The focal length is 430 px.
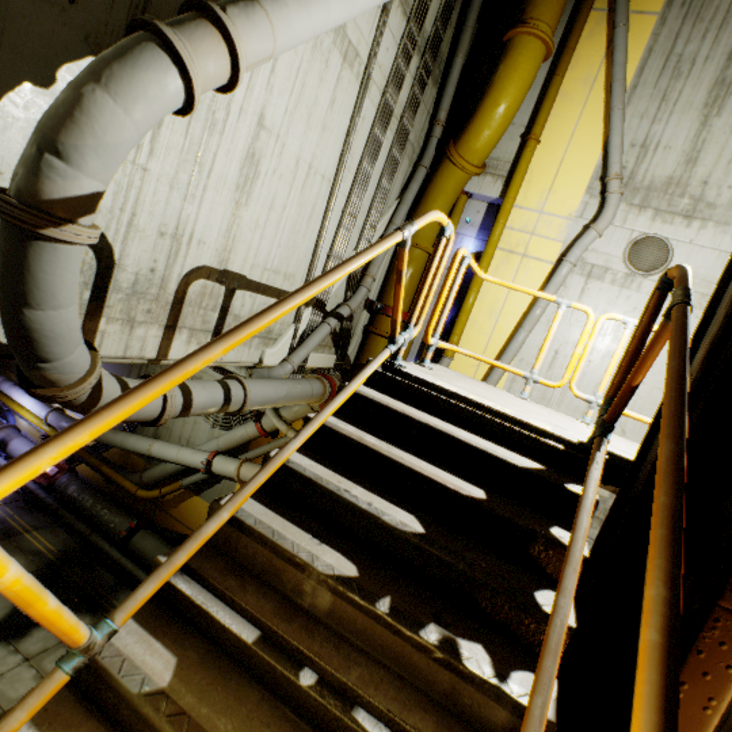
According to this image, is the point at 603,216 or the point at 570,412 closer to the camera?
the point at 603,216

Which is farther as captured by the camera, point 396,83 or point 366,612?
point 396,83

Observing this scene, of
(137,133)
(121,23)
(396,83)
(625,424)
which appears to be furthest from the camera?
(625,424)

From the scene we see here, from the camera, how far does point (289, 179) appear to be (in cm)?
654

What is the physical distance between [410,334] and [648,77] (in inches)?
340

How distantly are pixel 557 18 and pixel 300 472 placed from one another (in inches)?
380

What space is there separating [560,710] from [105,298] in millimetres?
5481

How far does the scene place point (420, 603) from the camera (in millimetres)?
2287

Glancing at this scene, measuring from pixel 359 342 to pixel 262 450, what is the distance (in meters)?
3.86

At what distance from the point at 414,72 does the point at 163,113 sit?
6.88 m

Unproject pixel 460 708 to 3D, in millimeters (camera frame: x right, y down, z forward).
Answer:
(437, 1585, 1978)

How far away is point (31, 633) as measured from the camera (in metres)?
9.07

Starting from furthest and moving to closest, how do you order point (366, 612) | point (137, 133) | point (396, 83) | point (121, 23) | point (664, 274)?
point (396, 83)
point (121, 23)
point (137, 133)
point (664, 274)
point (366, 612)

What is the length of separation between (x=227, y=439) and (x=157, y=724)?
33.0ft

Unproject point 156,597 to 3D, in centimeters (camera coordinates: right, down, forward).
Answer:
(-112, 124, 230)

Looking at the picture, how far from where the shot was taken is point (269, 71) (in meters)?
5.50

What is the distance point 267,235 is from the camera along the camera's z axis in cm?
657

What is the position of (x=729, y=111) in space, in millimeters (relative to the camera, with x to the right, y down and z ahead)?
(6648, -4631, 7972)

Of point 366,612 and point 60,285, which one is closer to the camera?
point 366,612

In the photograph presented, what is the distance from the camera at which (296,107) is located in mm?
6123

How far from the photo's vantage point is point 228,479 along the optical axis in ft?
40.3

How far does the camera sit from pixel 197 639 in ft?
7.11

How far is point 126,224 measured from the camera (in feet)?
15.1
